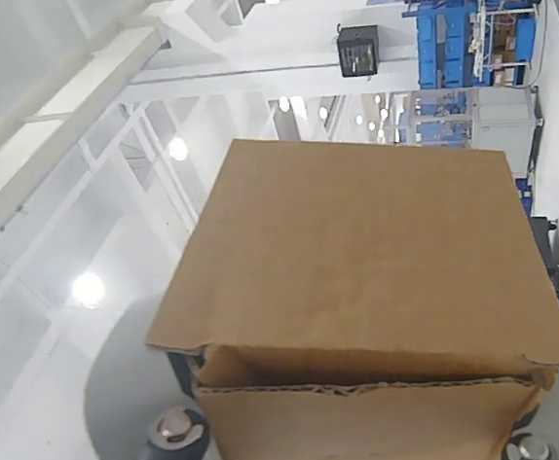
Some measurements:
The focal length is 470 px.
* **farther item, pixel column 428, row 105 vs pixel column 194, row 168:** Pixel column 194, row 168
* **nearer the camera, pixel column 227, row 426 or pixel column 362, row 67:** Pixel column 227, row 426
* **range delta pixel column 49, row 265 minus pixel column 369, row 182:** 616 centimeters
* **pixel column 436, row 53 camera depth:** 675 centimeters
